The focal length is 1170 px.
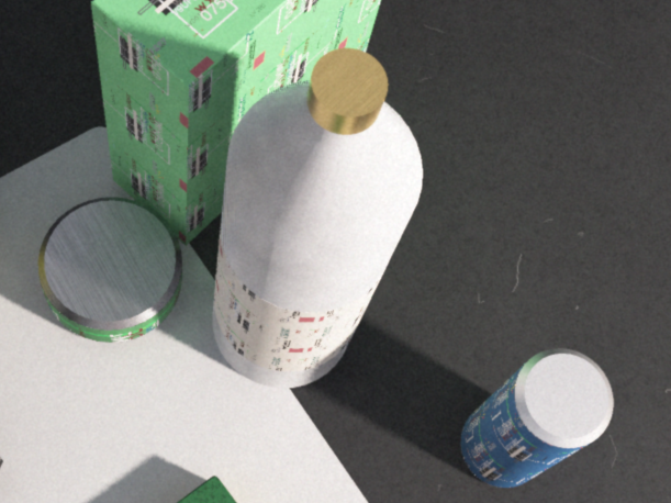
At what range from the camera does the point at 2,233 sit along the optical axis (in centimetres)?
73.8

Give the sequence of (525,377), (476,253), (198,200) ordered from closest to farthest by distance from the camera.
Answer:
1. (525,377)
2. (198,200)
3. (476,253)

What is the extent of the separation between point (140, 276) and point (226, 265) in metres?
0.126

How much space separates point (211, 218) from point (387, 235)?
0.258 meters

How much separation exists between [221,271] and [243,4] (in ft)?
0.459

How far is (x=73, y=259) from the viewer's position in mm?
701

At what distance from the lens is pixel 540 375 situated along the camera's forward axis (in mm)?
608

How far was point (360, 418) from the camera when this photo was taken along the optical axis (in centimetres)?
72.6

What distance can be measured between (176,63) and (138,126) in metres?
0.097

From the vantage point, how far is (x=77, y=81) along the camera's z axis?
2.564 feet

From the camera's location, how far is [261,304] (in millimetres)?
588

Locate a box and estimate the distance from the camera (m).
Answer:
(207, 76), 0.562 m

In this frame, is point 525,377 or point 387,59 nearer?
point 525,377

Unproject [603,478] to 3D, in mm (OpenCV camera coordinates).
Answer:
(168, 142, 732)

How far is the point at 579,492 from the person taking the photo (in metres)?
0.726

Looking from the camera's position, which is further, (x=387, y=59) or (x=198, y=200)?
(x=387, y=59)

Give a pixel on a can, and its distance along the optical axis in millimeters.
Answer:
[111, 269], 702 millimeters

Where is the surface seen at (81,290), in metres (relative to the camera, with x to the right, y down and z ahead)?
(-0.150, 0.023, 0.695)

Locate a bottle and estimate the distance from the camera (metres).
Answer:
[310, 219], 0.495 metres

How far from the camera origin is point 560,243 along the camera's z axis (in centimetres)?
78.5
